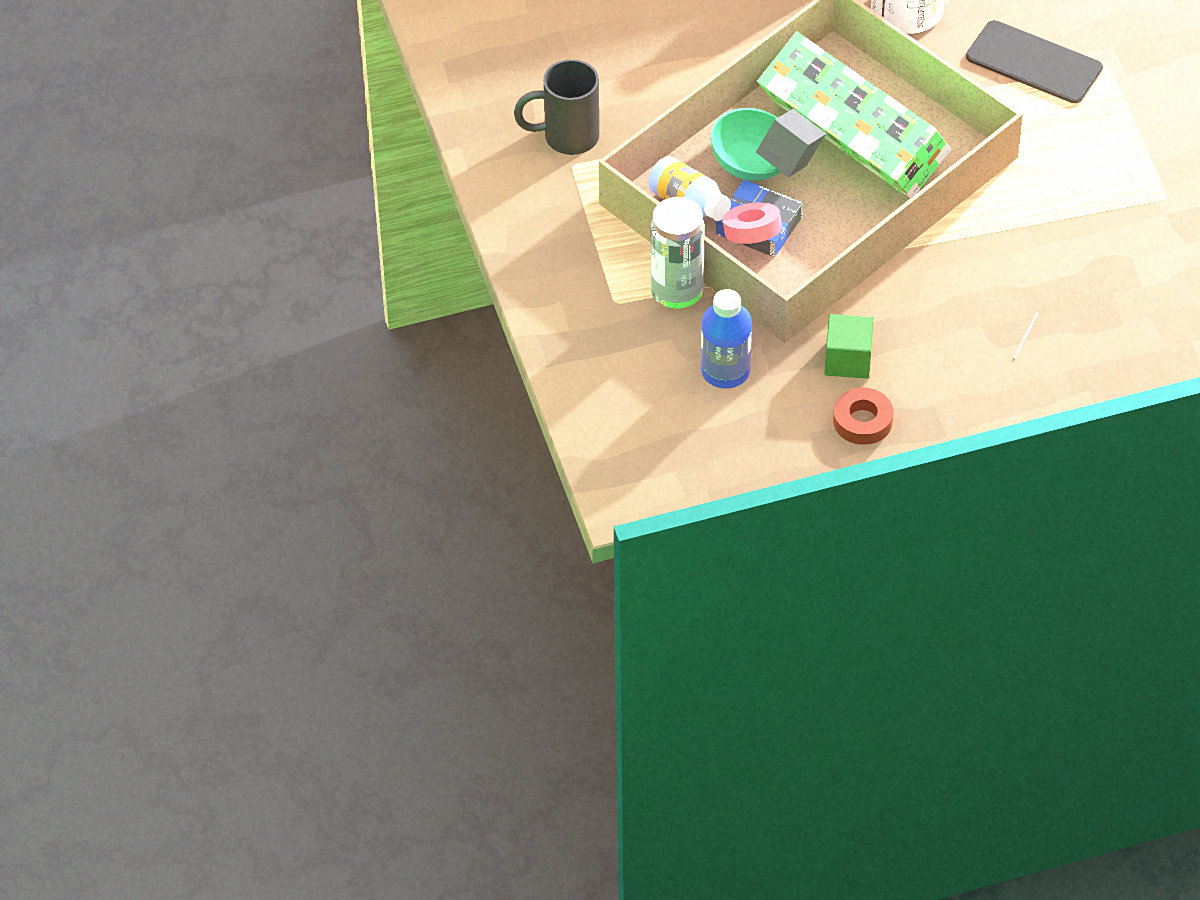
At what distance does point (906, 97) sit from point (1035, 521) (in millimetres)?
666

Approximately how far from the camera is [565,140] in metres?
4.571

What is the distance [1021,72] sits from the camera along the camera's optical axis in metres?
4.652

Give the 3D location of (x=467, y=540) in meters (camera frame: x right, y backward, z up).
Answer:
(-0.176, -5.140, -0.120)

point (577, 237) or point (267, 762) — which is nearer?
point (577, 237)

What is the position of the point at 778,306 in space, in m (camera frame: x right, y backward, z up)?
(0.201, -4.370, 0.162)

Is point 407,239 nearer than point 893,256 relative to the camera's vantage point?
No

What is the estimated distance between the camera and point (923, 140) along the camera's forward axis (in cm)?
447.4

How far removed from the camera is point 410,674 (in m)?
5.009

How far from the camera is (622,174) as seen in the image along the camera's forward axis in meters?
4.531

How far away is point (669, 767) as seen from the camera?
4.369m

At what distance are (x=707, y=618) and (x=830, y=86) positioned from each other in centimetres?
72.9

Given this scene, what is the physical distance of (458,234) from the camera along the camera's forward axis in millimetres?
5255

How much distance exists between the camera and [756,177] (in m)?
4.503

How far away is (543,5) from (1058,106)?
25.24 inches

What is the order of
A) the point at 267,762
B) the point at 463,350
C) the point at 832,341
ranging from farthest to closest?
the point at 463,350 > the point at 267,762 > the point at 832,341

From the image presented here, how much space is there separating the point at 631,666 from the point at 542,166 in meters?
0.698

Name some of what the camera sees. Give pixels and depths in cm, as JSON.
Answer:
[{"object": "block", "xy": [790, 142], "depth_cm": 446.1}, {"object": "cube", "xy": [849, 346], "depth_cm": 434.0}]
